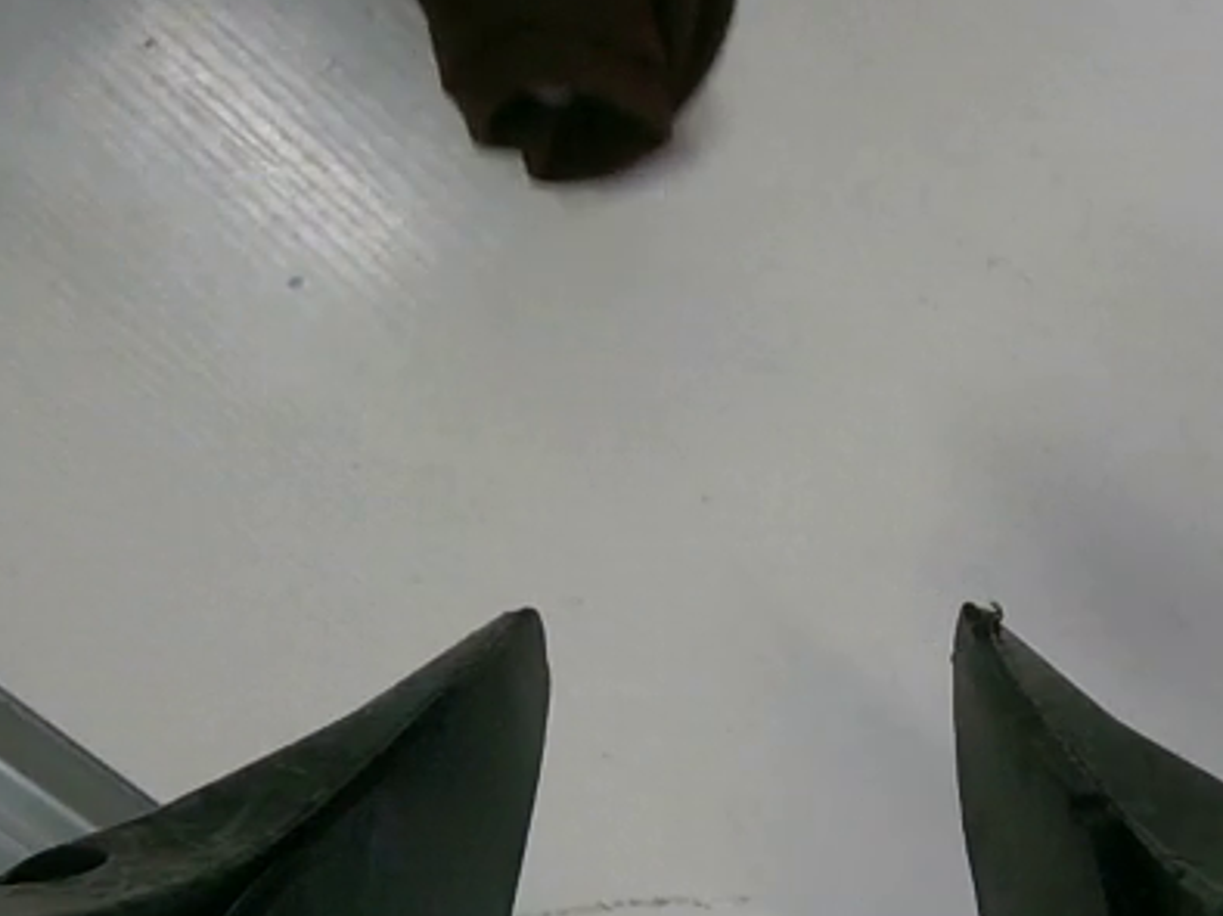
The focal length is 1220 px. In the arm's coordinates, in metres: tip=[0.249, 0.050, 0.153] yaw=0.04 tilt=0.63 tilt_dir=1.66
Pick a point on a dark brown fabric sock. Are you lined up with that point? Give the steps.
Dark brown fabric sock: at (582, 13)
Spot straight below the gripper: (793, 419)
Gap right in the picture ~ -0.041 m
Gap up in the picture ~ 0.087 m
Picture right, in the arm's axes = (cos(yaw), sin(yaw)) = (cos(0.04), sin(0.04)) = (0.999, 0.040)
Picture up, in the arm's axes = (-sin(yaw), cos(yaw)) = (-0.040, 0.999)
Move = gap right * picture right + gap up * picture up = -0.041 * (0.999, 0.040) + 0.087 * (-0.040, 0.999) = (-0.044, 0.085) m
Target = tip + move = (0.249, 0.050) + (-0.044, 0.085) = (0.205, 0.135) m
Length of the move = sqrt((-0.044)**2 + 0.085**2) = 0.096 m
Lined up (within 0.02 m)? 0.096 >= 0.02, so no
